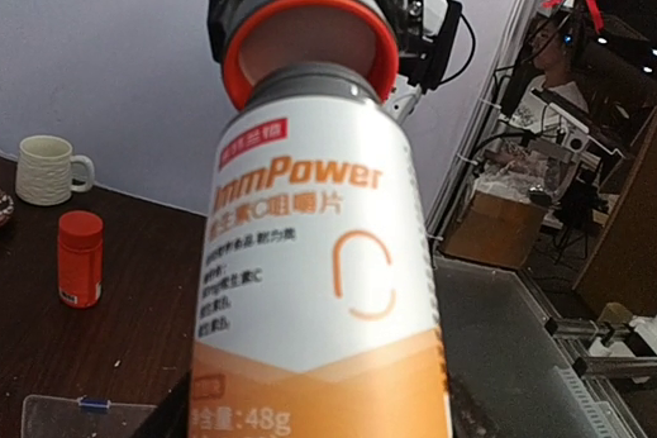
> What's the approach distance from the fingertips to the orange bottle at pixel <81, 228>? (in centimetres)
28.3 centimeters in the pointing direction.
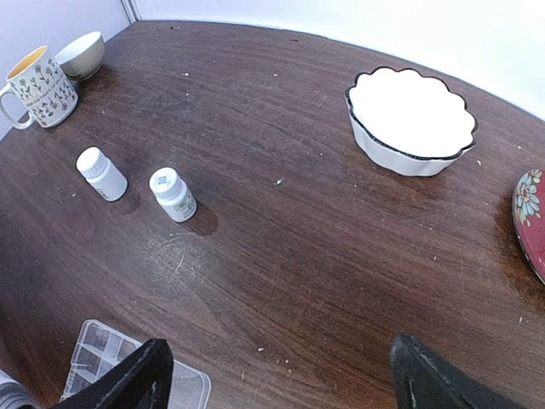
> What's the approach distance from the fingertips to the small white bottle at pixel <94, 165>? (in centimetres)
17.1 centimeters in the pointing direction.
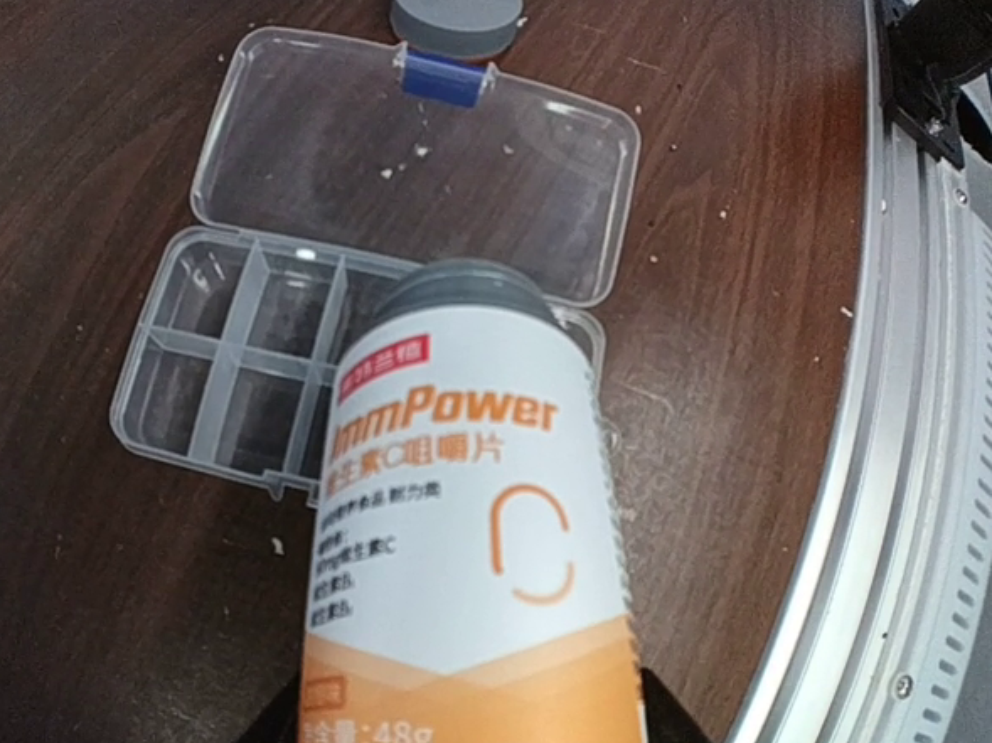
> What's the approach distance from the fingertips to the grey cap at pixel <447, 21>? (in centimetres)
15.5 centimeters in the pointing direction.
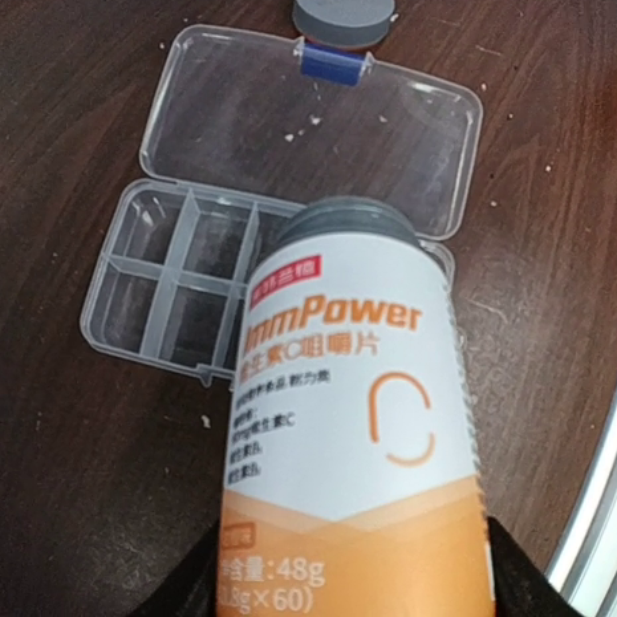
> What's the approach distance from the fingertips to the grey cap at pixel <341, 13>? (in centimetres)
16.3 centimeters in the pointing direction.
